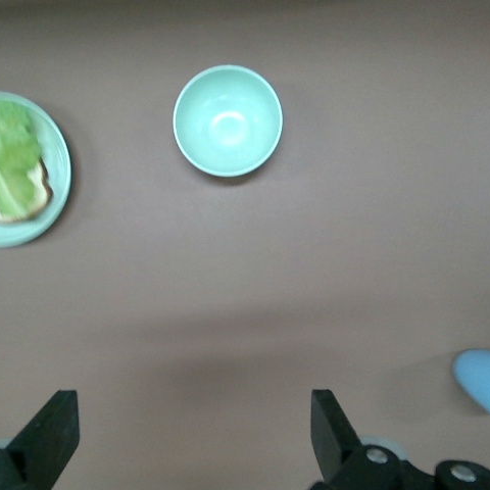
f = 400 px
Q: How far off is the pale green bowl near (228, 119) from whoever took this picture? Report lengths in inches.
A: 21.1 inches.
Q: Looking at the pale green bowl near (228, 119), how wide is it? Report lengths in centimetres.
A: 13.9 centimetres.
